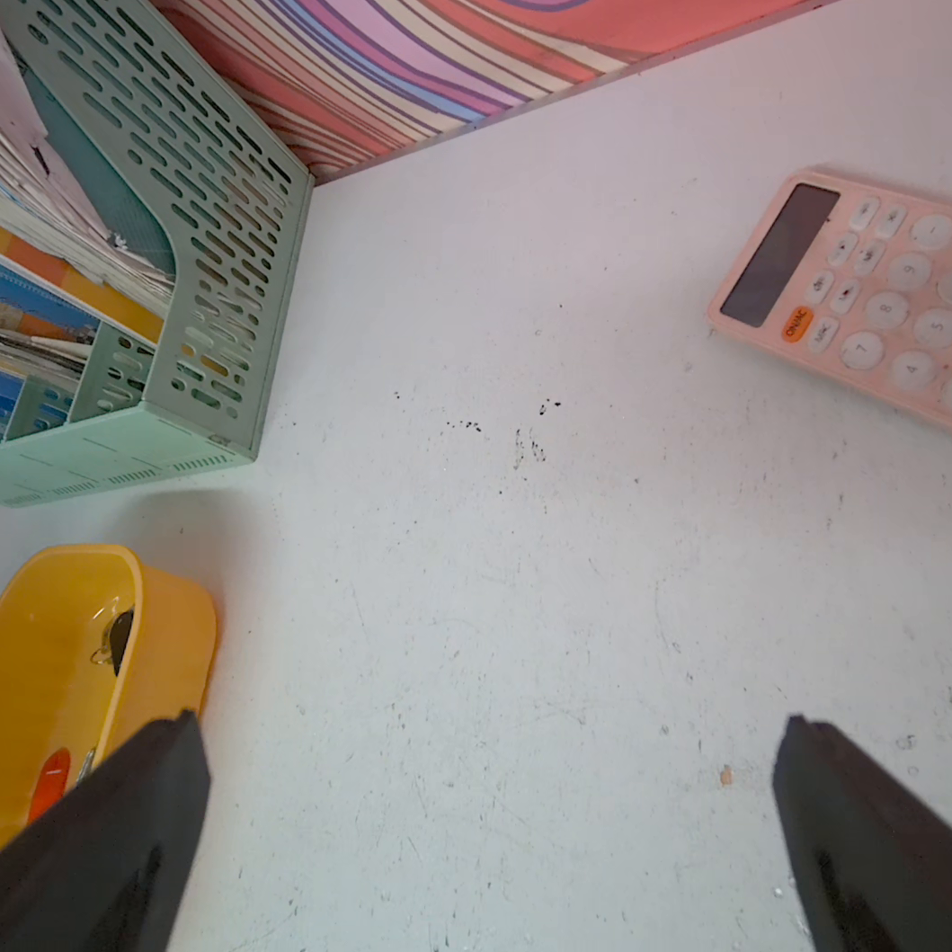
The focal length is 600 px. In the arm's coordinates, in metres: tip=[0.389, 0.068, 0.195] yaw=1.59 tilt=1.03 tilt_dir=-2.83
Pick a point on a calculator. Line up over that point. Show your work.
Calculator: at (928, 310)
Going straight down, the gripper lands at: (705, 766)
Gap right in the picture ≈ 0.119 m
Gap up in the picture ≈ 0.156 m
Picture right, in the arm's axes = (cos(yaw), sin(yaw)) = (cos(1.59), sin(1.59)) = (-0.019, 1.000)
Picture up, in the arm's axes = (-sin(yaw), cos(yaw)) = (-1.000, -0.019)
Move = gap right · picture right + gap up · picture up = 0.119 · (-0.019, 1.000) + 0.156 · (-1.000, -0.019) = (-0.158, 0.116) m
Goal = tip + move = (0.389, 0.068) + (-0.158, 0.116) = (0.231, 0.184) m
Distance to move = √((-0.158)² + 0.116²) = 0.196 m
Already lined up (within 0.02 m)? 0.196 ≥ 0.02, so no
